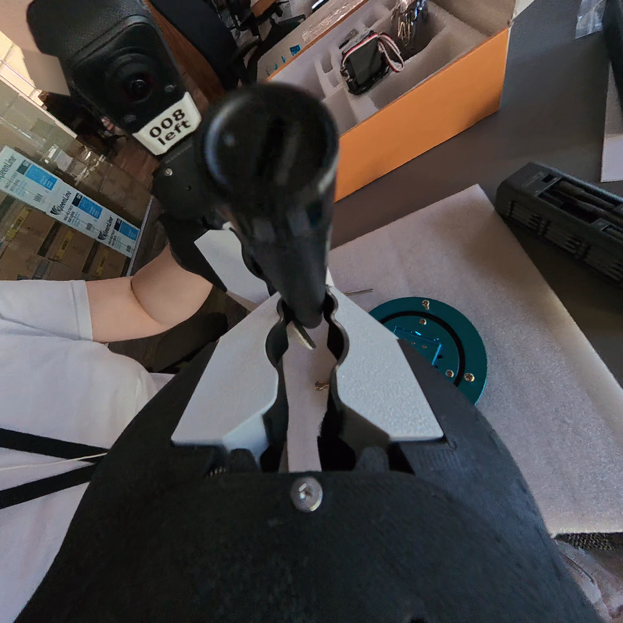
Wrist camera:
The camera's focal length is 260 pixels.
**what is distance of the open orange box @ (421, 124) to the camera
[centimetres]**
32.9 centimetres.

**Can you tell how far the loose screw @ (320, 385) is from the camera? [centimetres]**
28.8 centimetres.

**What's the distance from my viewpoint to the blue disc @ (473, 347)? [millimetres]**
214 millimetres.

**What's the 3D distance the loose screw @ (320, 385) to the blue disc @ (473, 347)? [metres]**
0.153 metres.

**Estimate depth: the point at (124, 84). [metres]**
0.115 metres.

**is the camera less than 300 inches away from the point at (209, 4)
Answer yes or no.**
Yes.

